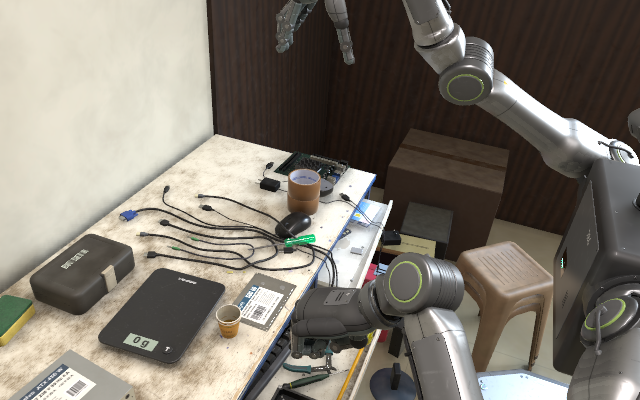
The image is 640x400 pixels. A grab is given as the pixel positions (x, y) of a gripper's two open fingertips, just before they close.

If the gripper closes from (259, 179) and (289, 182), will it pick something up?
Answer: No

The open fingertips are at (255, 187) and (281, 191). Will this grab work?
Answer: Yes

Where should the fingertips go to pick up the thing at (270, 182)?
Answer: [[254, 186], [285, 188]]

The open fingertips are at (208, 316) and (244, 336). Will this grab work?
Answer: Yes

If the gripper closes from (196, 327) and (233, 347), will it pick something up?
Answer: No

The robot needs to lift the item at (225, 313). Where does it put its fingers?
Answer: [[211, 326], [246, 323]]

